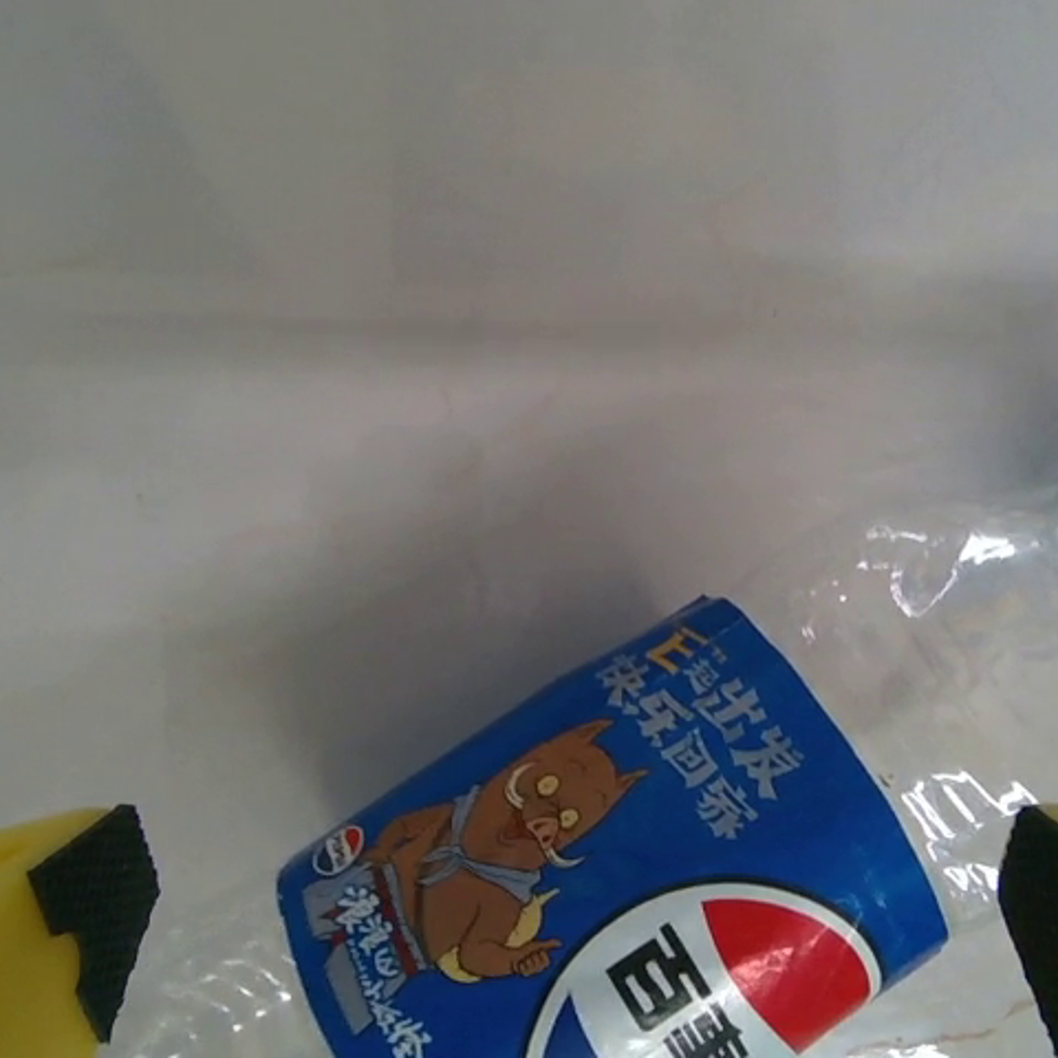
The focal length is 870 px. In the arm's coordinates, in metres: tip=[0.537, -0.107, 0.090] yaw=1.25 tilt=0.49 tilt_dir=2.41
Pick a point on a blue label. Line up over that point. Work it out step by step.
Blue label: pixel (660, 865)
Going straight down, the gripper lands at: (535, 788)
Offset right in the image ~ 0.014 m
Offset up in the image ~ -0.008 m
Image right, in the arm's axes = (cos(yaw), sin(yaw)) = (cos(1.25), sin(1.25)) = (0.315, 0.949)
Image up, in the arm's axes = (-sin(yaw), cos(yaw)) = (-0.949, 0.315)
Move = offset right * image right + offset up * image up = 0.014 * (0.315, 0.949) + (-0.008) * (-0.949, 0.315) = (0.012, 0.011) m
Target = tip + move = (0.537, -0.107) + (0.012, 0.011) = (0.549, -0.096) m
Distance to move = sqrt(0.012**2 + 0.011**2) = 0.016 m
Lined up before moving (within 0.02 m)? 0.016 < 0.02, so yes
